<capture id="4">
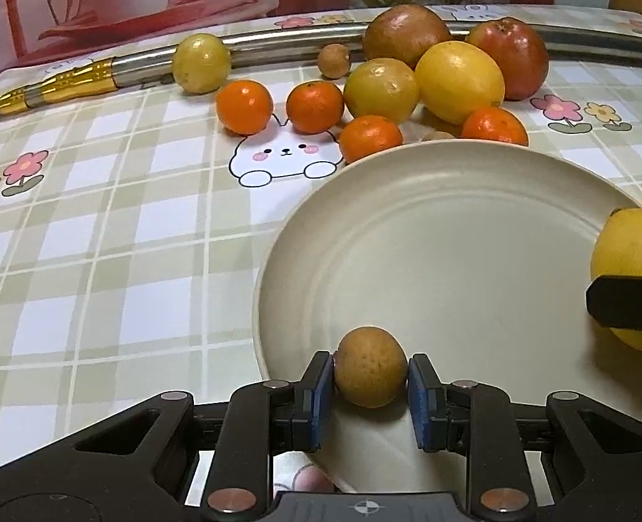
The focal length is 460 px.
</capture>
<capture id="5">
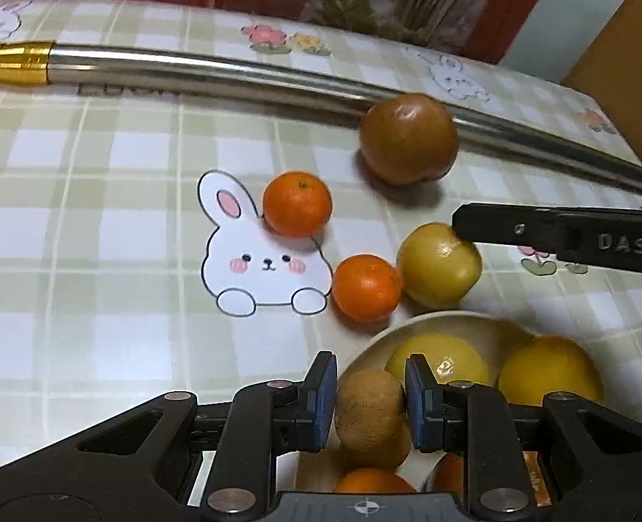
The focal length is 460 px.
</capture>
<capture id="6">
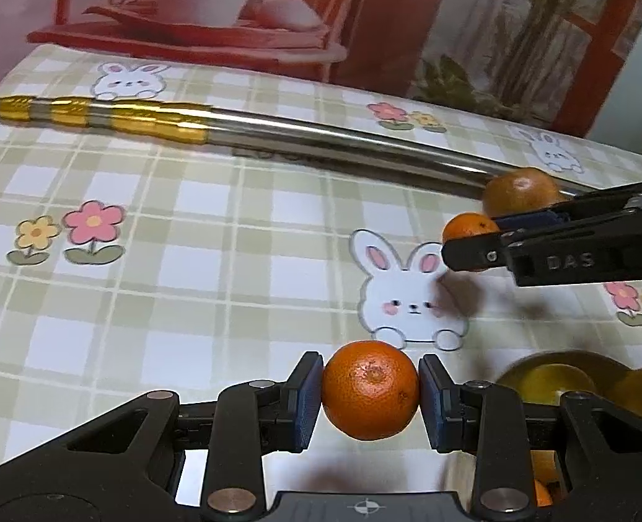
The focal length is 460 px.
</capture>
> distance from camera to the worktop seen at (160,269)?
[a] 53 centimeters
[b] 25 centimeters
[b] 25 centimeters
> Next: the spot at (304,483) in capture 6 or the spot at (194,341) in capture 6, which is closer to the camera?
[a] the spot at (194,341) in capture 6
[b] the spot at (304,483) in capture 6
[b] the spot at (304,483) in capture 6
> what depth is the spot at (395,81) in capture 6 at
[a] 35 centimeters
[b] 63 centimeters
[b] 63 centimeters
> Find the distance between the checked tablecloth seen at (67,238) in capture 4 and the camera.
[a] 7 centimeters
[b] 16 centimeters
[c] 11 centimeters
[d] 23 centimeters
[d] 23 centimeters
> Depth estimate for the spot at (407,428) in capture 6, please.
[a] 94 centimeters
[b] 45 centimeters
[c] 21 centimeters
[c] 21 centimeters
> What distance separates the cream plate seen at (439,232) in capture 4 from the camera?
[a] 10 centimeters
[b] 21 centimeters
[b] 21 centimeters
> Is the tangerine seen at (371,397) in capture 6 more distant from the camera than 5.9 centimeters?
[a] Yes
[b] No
[a] Yes
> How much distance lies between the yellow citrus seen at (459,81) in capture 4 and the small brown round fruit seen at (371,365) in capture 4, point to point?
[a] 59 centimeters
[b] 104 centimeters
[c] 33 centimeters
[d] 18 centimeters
[d] 18 centimeters
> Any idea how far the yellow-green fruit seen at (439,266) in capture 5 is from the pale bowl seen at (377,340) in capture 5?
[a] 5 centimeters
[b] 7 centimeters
[a] 5 centimeters
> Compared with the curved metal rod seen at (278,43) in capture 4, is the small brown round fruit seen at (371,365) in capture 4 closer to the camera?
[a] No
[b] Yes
[b] Yes
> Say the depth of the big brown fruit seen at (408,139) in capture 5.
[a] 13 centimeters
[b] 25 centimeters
[b] 25 centimeters
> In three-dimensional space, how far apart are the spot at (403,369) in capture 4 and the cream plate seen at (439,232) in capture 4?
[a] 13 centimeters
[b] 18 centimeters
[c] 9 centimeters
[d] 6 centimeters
[c] 9 centimeters
